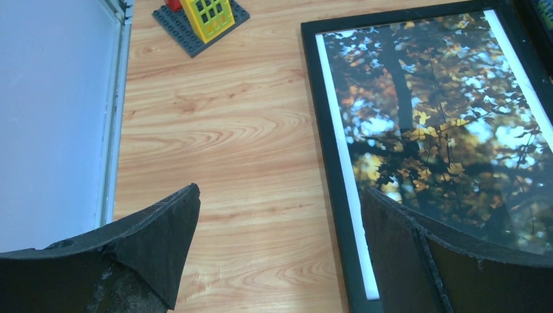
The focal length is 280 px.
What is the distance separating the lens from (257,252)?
362mm

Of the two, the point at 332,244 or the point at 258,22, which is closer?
the point at 332,244

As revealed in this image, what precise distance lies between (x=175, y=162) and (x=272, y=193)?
0.496 ft

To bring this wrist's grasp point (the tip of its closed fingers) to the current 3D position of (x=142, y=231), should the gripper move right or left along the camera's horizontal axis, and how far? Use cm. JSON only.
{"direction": "left", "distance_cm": 4.2}

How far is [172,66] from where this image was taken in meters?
0.472

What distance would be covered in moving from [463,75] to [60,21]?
1.990 feet

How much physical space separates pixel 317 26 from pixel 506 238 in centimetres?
40.2

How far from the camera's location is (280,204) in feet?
1.253

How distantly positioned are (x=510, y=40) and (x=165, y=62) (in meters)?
0.554

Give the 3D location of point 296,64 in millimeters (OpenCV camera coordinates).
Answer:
(24, -154, 458)

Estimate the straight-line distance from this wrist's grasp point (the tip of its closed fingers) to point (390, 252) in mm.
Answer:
63

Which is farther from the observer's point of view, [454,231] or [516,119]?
[516,119]

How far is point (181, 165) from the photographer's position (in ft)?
1.348

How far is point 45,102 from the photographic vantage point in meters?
0.370

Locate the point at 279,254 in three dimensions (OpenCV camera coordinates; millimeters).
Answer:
(-3, 122, 360)

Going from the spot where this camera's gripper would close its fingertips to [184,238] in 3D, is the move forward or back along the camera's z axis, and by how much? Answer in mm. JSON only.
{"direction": "back", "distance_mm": 23}

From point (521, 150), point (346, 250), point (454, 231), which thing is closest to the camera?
point (454, 231)

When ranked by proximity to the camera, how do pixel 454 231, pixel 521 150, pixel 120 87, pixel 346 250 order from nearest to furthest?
pixel 454 231, pixel 346 250, pixel 521 150, pixel 120 87

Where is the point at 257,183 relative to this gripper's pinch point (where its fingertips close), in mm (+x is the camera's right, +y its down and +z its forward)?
(-32, 16, 245)

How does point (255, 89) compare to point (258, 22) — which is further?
point (258, 22)

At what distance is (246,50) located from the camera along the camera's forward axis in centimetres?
47.4

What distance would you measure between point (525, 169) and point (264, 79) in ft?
1.262

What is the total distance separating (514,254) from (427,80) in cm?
41.1

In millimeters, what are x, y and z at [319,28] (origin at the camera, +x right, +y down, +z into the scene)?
(62, -216, 464)

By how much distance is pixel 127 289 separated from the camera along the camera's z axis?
7.9cm

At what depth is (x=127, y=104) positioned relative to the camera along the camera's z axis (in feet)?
1.486

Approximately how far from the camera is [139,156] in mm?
421
